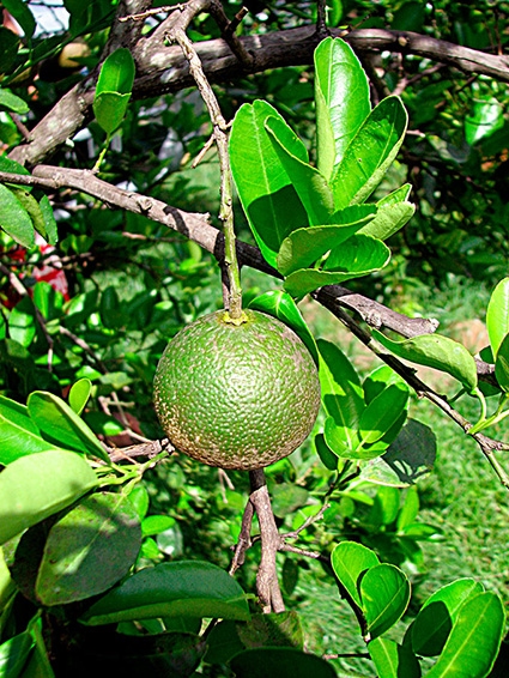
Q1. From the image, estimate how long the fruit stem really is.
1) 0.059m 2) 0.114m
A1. 2

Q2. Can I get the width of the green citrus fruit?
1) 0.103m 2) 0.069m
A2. 2

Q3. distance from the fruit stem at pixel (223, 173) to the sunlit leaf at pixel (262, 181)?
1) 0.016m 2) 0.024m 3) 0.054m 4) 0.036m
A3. 3

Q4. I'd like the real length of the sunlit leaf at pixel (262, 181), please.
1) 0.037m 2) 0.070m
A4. 2

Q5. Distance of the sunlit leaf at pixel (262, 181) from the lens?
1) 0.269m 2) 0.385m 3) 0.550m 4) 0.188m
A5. 2

